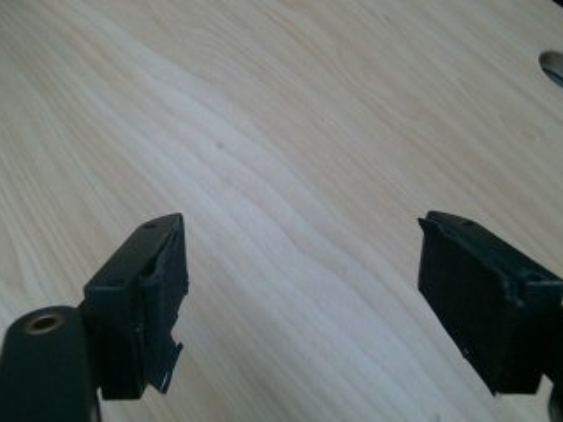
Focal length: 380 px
The distance from the camera to pixel (461, 173) is 23.8cm.
Pixel (495, 143) sits 25.8cm from the camera.
The nearer to the camera, of pixel (292, 341) and pixel (375, 76), is pixel (292, 341).
